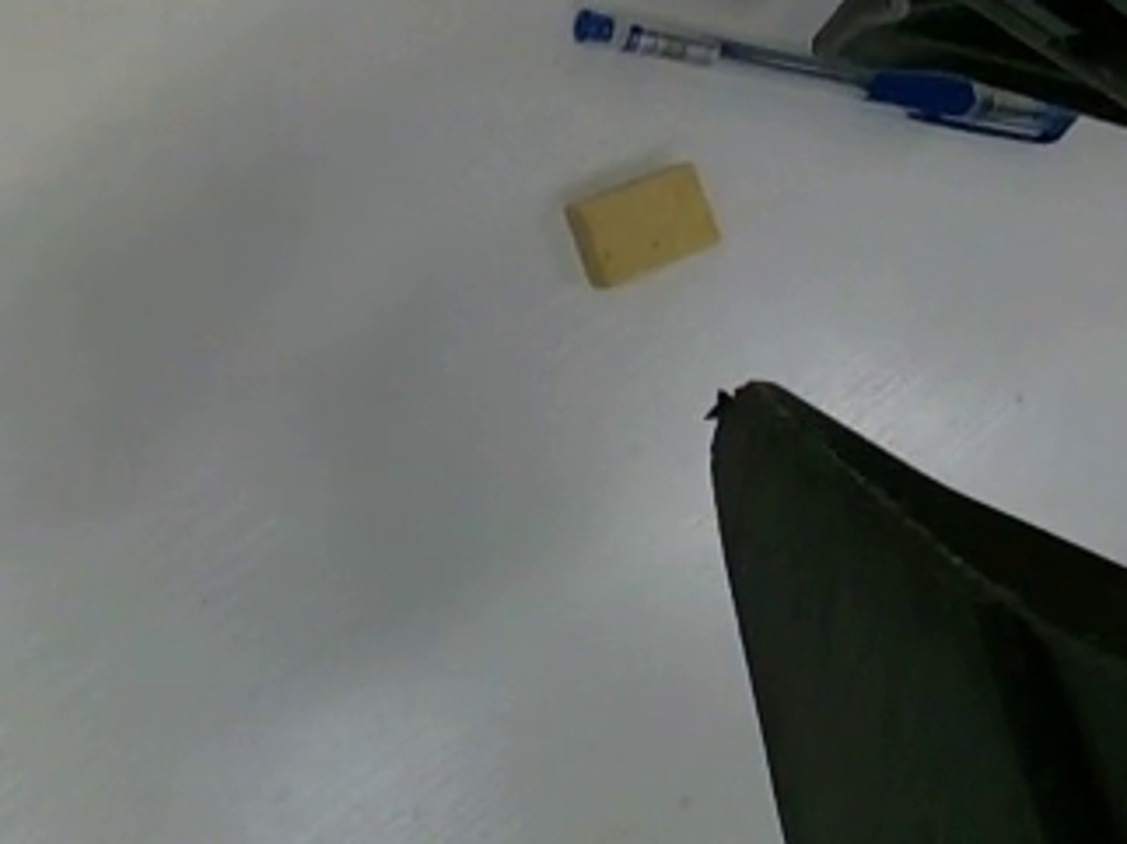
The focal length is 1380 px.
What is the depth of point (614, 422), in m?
0.34
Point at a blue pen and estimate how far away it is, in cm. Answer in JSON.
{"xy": [936, 103], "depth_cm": 36.7}
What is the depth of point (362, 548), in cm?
32.4
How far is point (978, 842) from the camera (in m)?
0.08
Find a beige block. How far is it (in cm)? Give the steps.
Position in the image: (642, 225)
Edge pixels: (578, 251), (710, 203)
Size in pixels = √((710 - 578)² + (251 - 203)²) = 140 px
Actual size ≈ 3.6 cm
Distance from the camera = focal length × actual size / size in pixels = 1380 × 3.6 / 140 = 35.5 cm
